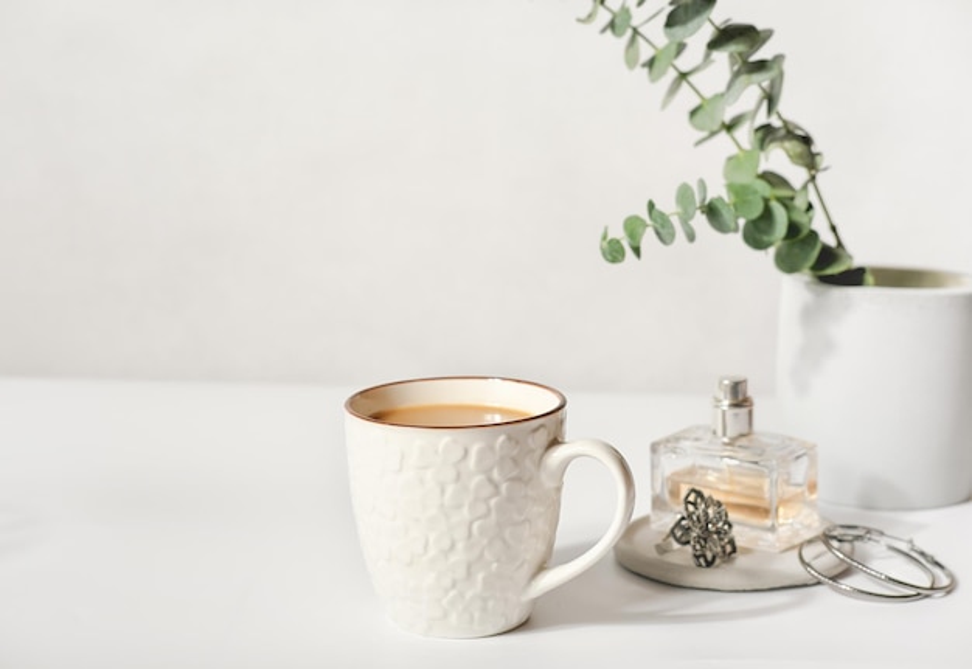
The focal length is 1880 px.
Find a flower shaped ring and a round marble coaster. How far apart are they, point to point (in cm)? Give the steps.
Flower shaped ring: at (705, 530), depth ~ 83.4 cm
Round marble coaster: at (721, 575), depth ~ 81.9 cm
Offset in the image plane ~ 1.9 cm
Depth offset = 83.4 - 81.9 = 1.5 cm
Straight-line distance = sqrt(offset in the image plane**2 + depth offset**2) = sqrt(1.9**2 + 1.5**2) = 2.4 cm
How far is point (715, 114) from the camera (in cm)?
92.4
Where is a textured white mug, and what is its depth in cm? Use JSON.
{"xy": [466, 502], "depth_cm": 74.5}
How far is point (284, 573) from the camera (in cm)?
84.6
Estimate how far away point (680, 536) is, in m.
0.84
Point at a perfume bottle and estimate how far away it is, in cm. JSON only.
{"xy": [739, 474], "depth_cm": 86.8}
